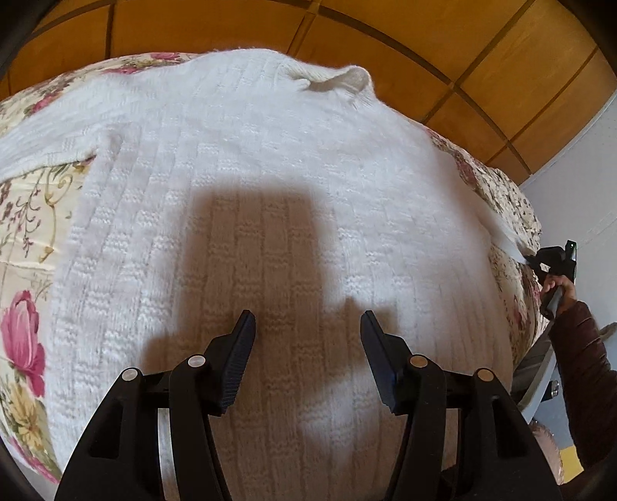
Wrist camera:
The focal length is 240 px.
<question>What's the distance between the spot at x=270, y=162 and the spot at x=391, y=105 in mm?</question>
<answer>487 mm</answer>
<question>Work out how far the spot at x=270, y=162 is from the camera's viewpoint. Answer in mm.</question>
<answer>177 mm</answer>
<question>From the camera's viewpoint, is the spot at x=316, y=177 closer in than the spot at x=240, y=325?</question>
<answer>No</answer>
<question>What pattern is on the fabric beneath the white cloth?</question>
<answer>It has a floral pattern with pink flowers on a cream background.</answer>
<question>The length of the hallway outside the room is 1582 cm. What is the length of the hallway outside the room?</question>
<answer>1582 cm</answer>
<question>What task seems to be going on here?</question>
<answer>Someone seems to be using a hand-held gripper to handle or spread a white cloth over a padded surface.</answer>
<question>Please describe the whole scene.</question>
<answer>A large white textured cloth is spread over a surface with floral fabric, with brown panels behind it and a pale wall to the right. Two black gripper fingers reach in from the bottom of the view. At the right edge, a hand in a dark sleeve holds a black device near the end of the cloth.</answer>
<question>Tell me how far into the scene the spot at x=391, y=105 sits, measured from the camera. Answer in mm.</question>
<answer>475 mm</answer>
